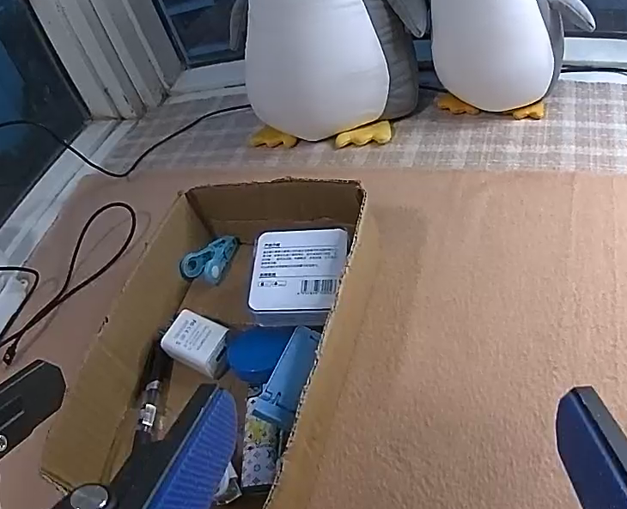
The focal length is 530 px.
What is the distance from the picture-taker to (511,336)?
0.323m

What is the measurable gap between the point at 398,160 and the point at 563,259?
0.191 m

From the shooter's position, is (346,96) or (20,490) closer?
(20,490)

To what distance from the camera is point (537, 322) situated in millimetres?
323

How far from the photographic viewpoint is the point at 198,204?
0.449 m

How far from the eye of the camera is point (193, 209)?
44.9cm

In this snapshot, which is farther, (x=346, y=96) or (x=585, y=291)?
(x=346, y=96)

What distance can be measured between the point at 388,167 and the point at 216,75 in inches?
14.04

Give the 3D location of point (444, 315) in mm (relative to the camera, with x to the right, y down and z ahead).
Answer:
(89, 42, 353)

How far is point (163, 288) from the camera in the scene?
1.376 feet

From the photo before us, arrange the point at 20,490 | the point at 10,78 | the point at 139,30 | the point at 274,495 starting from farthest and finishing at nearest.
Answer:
the point at 139,30 → the point at 10,78 → the point at 20,490 → the point at 274,495

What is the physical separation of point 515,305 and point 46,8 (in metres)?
0.681

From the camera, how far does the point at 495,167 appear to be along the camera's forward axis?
435 millimetres

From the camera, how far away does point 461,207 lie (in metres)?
0.414

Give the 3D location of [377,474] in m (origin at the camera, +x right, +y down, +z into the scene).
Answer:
(0.035, 0.130, 0.293)

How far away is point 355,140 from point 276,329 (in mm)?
231

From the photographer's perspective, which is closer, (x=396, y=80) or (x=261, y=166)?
(x=396, y=80)

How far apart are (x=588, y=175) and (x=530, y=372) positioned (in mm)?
190

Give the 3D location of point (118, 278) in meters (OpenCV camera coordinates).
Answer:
(-0.194, 0.023, 0.500)

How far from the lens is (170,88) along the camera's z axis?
2.440 feet

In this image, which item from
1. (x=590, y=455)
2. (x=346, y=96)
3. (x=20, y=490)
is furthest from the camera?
(x=346, y=96)

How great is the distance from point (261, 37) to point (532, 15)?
256 mm

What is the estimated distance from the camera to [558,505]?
0.794ft
